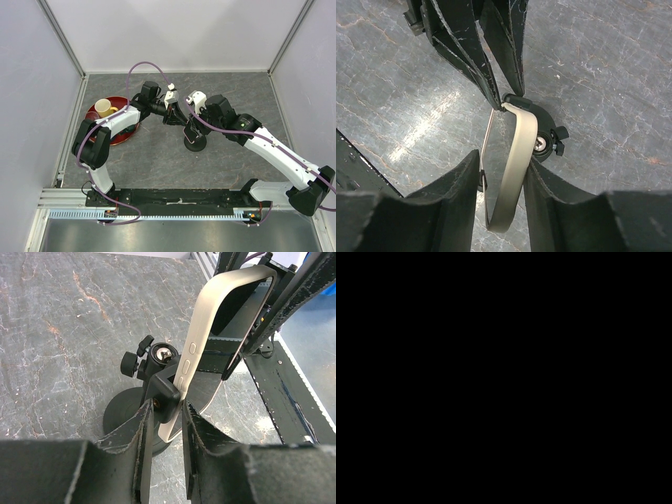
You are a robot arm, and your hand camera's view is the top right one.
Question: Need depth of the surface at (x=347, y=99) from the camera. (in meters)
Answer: It's 0.366 meters away.

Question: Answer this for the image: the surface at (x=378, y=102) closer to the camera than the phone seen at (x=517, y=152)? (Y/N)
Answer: N

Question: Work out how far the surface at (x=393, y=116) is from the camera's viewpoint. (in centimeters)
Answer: It's about 36.7 centimeters away.

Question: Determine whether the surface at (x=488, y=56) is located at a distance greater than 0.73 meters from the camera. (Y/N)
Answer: N

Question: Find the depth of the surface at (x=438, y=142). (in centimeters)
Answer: Close to 36.7 centimeters.

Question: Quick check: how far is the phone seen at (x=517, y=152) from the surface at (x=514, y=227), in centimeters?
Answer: ~31.1 centimeters

